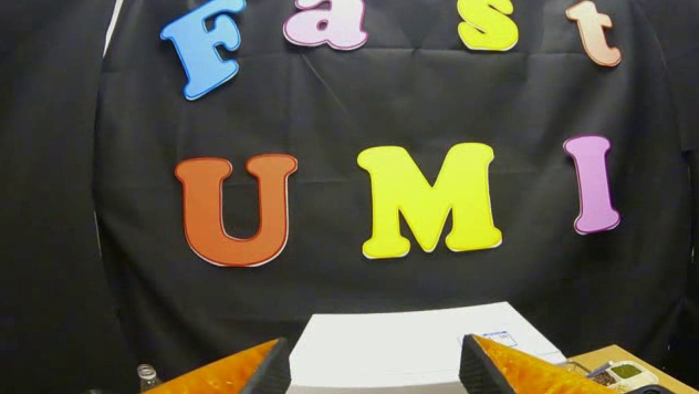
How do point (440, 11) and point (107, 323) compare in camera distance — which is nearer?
point (107, 323)

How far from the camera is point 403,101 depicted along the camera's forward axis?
2.609ft

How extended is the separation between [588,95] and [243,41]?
3.113 ft

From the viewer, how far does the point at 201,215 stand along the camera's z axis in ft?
2.59

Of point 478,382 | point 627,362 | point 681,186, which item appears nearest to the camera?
point 478,382

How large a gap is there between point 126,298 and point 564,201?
1.16m

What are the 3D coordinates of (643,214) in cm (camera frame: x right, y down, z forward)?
(79.6, 6.1, 72.1)

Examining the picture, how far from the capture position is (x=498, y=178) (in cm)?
79.0

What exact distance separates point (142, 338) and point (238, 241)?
1.438 feet

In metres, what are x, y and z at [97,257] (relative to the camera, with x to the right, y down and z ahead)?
(-0.628, 0.172, 0.704)

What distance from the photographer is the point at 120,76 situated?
0.76 meters

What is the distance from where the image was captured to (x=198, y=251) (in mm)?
785

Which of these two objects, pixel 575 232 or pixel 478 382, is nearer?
pixel 478 382

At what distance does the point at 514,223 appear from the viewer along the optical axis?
2.581 feet

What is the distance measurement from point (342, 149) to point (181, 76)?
49.0cm

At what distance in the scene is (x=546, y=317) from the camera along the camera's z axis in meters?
0.77

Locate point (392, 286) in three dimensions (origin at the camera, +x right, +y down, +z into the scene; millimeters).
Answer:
(96, 235, 790)

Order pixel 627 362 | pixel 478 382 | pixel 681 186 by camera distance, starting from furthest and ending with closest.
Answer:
pixel 681 186, pixel 627 362, pixel 478 382

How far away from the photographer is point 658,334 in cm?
69.4

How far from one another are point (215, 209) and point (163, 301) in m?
0.30

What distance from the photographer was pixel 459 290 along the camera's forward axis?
0.79m

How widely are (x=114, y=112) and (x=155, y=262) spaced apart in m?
0.44
